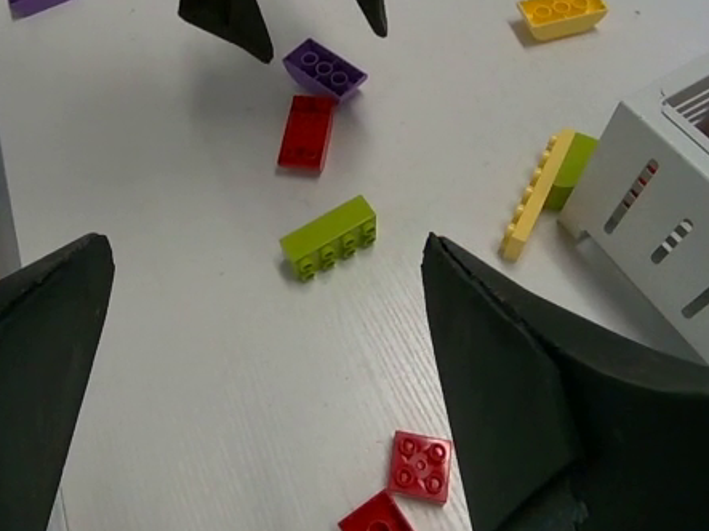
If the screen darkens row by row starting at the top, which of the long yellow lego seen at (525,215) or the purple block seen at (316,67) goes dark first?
The purple block

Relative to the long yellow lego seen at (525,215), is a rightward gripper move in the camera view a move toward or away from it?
Toward

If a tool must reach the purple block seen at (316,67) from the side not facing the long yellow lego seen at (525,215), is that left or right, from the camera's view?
Left

